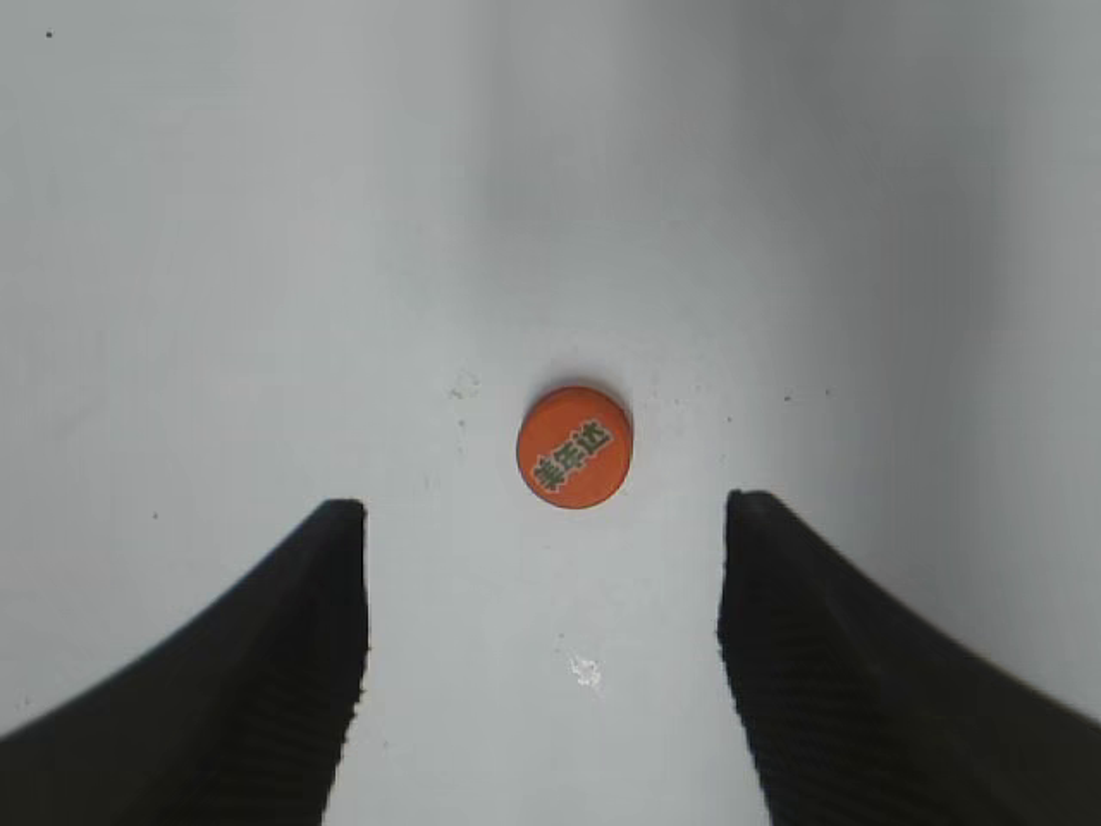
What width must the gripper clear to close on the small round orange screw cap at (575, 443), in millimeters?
26 mm.

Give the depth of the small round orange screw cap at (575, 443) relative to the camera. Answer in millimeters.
192 mm.

